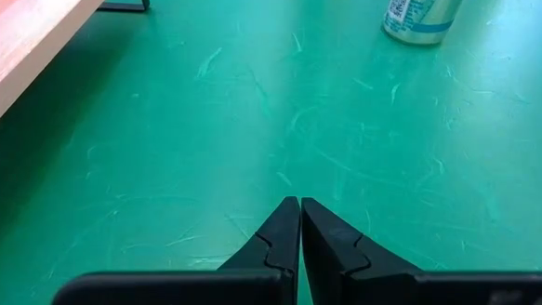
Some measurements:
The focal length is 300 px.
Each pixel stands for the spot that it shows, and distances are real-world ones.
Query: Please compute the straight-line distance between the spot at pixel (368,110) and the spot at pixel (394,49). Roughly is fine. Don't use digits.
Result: three inches
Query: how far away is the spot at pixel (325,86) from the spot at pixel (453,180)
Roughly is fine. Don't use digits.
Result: four inches
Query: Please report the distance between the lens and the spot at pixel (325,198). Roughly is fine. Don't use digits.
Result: six inches
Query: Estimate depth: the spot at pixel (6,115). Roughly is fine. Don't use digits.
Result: eight inches
